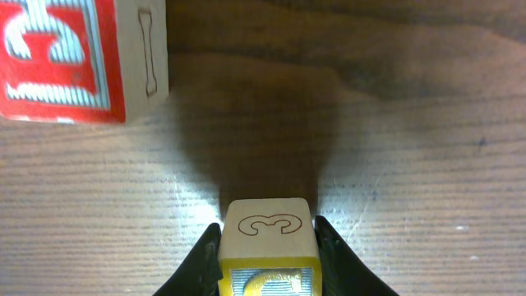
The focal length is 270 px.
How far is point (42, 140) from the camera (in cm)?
9.4
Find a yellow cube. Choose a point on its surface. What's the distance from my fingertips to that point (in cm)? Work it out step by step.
Where the fingertips would meet: pixel (259, 244), depth: about 9.5 cm
Yellow cube: pixel (269, 257), depth: about 7.4 cm
Forward = object depth - fingertip depth = 7.4 - 9.5 = -2.1 cm
Right of the fingertips: about 0.3 cm
Down from the fingertips: about -0.4 cm
Straight-line distance = sqrt(forward^2 + right^2 + down^2) = sqrt((-2.1)^2 + 0.3^2 + (-0.4)^2) = 2.2 cm
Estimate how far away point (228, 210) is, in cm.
9.5
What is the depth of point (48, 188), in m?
0.102
